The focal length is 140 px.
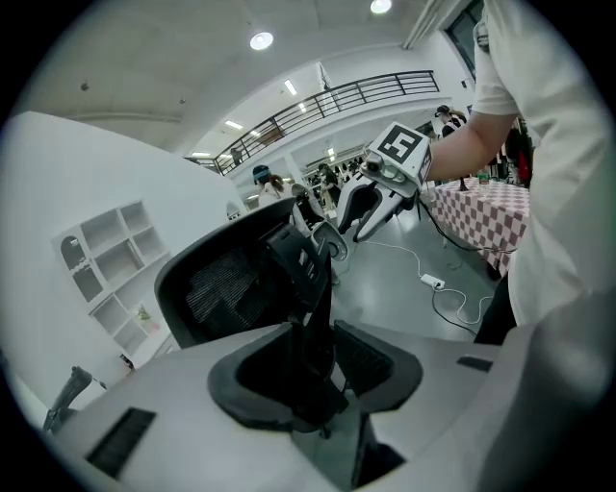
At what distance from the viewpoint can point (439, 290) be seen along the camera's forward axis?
1007 mm

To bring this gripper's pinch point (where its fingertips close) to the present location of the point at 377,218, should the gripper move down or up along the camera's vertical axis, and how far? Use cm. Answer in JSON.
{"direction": "up", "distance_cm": 9.6}

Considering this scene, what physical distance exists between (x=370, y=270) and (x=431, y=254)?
30.87 inches

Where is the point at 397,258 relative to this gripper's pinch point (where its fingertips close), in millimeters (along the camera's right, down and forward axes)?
(1102, 103, 1556)

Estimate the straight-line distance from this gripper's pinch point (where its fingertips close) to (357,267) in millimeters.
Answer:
1893

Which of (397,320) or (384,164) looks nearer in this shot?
(384,164)

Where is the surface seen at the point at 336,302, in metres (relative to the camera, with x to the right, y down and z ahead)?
(0.284, 0.612, 1.492)

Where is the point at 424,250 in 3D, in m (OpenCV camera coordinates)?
(1.442, 0.058, 1.544)

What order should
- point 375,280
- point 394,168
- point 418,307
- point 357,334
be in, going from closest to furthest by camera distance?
point 357,334 → point 394,168 → point 418,307 → point 375,280

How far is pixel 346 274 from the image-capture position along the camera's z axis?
185.0 centimetres

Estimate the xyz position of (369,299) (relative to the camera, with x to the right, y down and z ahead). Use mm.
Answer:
(586, 534, 1333)

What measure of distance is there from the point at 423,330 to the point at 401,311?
0.807ft

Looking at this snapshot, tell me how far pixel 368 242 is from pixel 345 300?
123.3 centimetres

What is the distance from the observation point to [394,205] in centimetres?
20.6

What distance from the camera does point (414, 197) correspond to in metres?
0.203

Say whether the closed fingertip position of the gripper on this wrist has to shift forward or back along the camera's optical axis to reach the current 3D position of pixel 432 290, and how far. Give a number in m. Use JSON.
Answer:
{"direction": "forward", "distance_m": 0.939}

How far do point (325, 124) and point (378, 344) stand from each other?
4868mm

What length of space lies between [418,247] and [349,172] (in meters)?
3.497

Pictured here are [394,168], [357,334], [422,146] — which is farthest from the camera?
[394,168]

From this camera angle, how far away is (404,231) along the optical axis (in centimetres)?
213.7

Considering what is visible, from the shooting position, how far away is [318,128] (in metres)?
3.498

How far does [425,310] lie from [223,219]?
117.69 inches

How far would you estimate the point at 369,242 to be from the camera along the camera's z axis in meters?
2.326

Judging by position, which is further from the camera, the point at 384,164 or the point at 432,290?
the point at 432,290

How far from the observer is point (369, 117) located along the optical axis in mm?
3141

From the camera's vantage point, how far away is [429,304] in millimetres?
965
